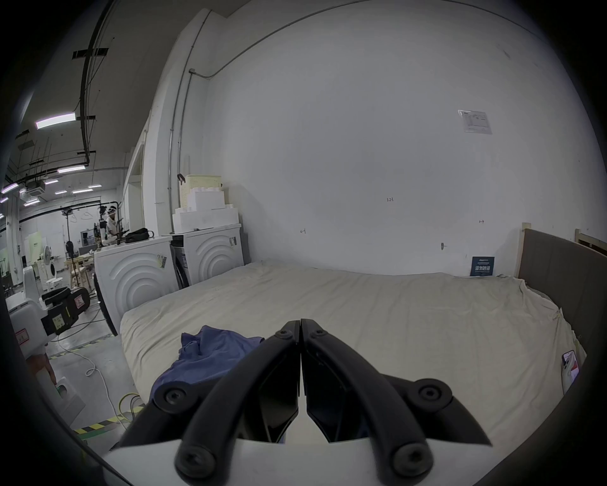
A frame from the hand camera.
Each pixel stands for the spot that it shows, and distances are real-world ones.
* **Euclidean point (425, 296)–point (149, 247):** 156.5 cm
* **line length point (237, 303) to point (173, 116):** 236.4 cm
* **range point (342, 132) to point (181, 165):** 186.7 cm
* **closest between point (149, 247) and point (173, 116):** Point (149, 247)
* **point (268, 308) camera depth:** 74.0 cm
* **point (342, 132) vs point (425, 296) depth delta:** 38.8 cm
